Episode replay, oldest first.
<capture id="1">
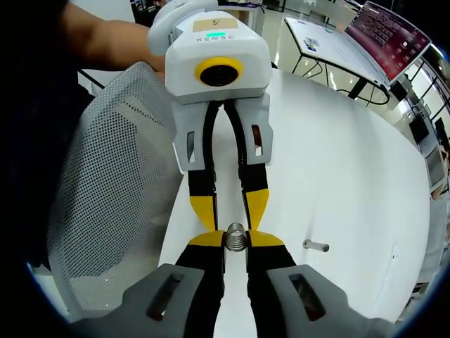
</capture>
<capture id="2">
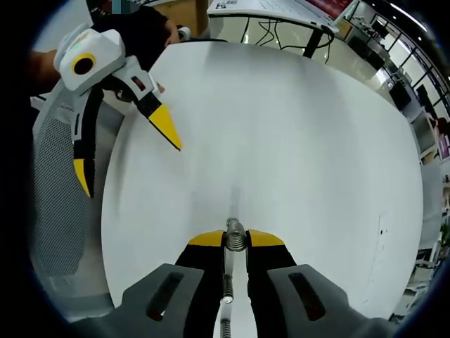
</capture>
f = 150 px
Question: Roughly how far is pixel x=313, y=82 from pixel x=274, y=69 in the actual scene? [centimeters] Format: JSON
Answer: {"result_cm": 10.4}

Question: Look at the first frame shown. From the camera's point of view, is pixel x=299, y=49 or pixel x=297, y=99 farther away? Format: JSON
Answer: {"result": "pixel x=297, y=99"}

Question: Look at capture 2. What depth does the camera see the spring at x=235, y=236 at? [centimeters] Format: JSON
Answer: {"result_cm": 10.8}

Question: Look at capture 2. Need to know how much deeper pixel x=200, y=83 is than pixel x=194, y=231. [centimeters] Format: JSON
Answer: {"result_cm": 7.2}

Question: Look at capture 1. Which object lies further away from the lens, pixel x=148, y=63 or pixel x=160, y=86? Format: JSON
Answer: {"result": "pixel x=160, y=86"}

